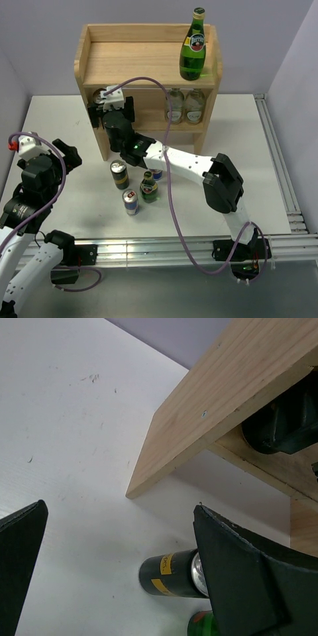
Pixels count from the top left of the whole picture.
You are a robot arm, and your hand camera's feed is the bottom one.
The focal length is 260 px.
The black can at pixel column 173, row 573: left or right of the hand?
right
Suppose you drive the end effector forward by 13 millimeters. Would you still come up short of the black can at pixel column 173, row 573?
Yep.
